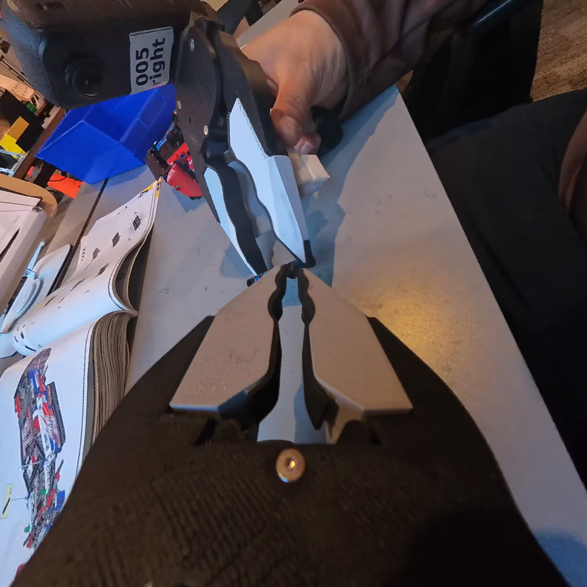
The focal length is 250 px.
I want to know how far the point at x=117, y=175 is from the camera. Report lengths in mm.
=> 548 millimeters
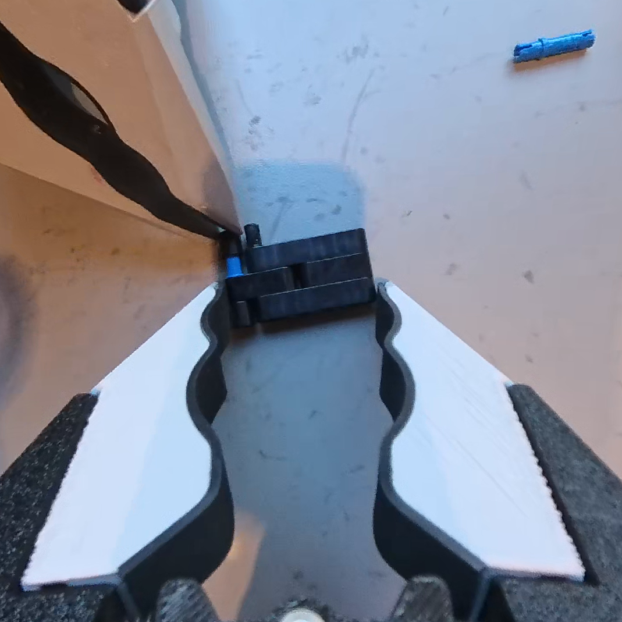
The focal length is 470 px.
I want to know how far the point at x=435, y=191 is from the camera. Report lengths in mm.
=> 157 millimeters
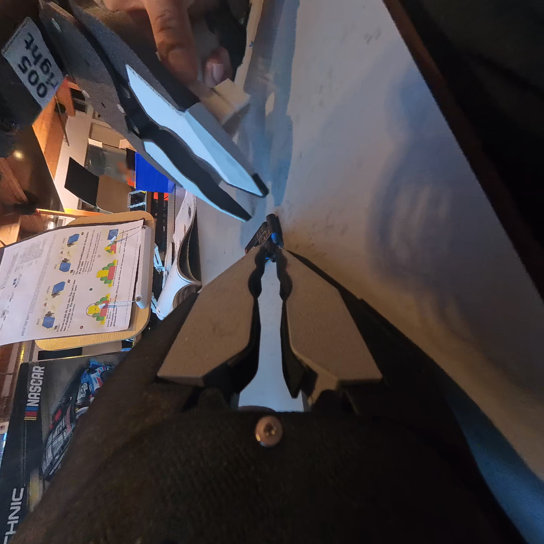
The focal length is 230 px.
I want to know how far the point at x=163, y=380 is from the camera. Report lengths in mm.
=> 64 millimeters
